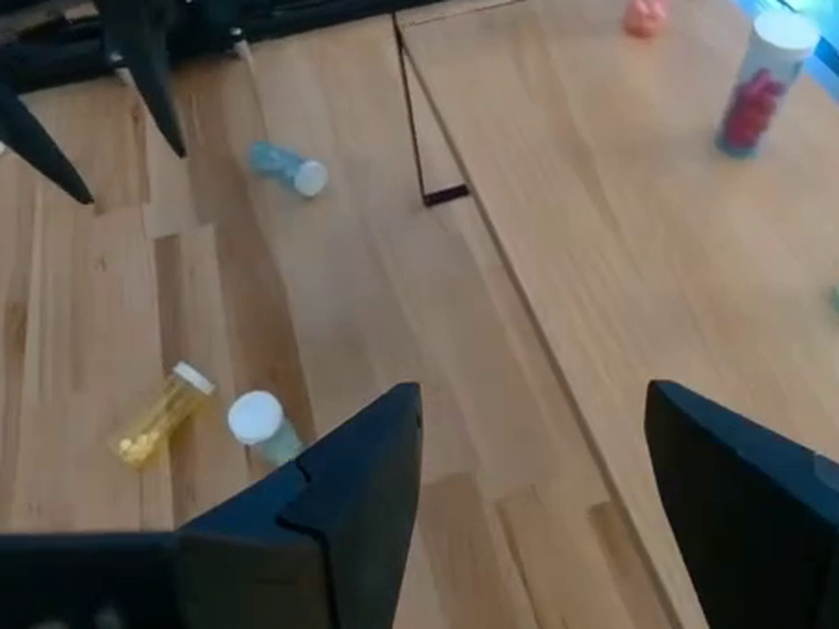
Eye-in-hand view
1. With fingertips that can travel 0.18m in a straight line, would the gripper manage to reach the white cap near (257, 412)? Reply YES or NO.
NO
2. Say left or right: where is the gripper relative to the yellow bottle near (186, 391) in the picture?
right
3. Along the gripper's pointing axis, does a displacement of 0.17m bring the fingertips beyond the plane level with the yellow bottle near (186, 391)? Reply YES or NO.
NO
